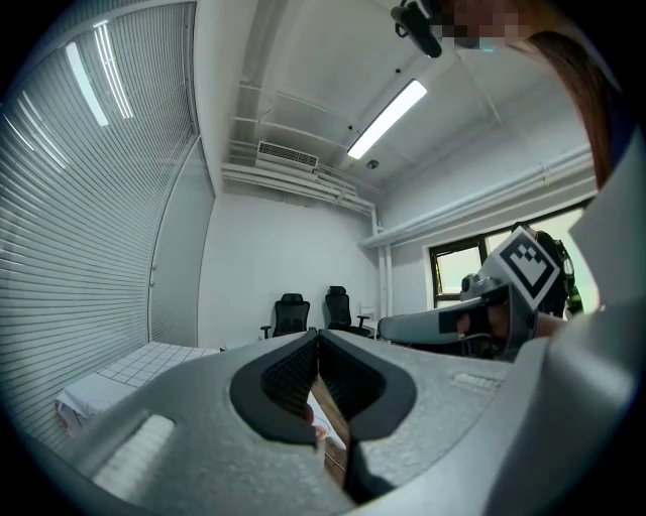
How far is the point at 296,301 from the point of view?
218.0 cm

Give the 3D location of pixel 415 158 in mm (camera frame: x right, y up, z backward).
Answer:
(1728, 1792, -2276)

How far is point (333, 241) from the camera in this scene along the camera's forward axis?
284.9 centimetres

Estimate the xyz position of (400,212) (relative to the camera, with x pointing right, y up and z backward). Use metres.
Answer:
(1.502, 0.833, -2.670)

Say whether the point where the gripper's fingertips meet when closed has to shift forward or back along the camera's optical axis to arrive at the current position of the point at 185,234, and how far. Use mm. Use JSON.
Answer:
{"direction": "forward", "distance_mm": 1041}

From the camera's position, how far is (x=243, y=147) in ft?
6.375

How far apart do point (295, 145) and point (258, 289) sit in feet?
8.008

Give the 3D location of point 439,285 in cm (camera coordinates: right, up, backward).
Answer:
(210.9, -54.1, -230.8)

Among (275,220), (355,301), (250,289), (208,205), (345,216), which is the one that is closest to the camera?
(208,205)

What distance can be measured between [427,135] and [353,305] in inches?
128.13

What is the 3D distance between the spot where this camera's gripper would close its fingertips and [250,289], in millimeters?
2274

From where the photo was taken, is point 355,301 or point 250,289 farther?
point 355,301

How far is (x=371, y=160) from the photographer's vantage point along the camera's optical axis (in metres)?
2.068

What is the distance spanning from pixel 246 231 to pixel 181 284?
1288 millimetres

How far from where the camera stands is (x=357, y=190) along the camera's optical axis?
3043mm

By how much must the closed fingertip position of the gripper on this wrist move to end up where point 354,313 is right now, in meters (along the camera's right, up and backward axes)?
(0.615, -1.045, -2.610)

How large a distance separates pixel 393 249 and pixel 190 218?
320.0 cm

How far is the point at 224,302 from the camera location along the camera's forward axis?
1871mm

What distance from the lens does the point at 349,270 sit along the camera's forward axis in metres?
2.872

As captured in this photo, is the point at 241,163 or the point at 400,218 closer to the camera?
the point at 241,163

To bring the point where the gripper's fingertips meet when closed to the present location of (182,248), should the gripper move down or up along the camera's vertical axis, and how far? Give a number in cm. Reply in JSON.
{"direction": "up", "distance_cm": 11.9}

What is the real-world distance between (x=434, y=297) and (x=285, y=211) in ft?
9.995

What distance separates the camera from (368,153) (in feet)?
7.590

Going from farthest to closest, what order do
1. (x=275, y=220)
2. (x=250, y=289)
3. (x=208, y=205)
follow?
1. (x=275, y=220)
2. (x=250, y=289)
3. (x=208, y=205)

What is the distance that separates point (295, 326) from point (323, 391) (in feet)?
3.002

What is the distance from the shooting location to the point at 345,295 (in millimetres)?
2644

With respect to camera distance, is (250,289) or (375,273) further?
(375,273)
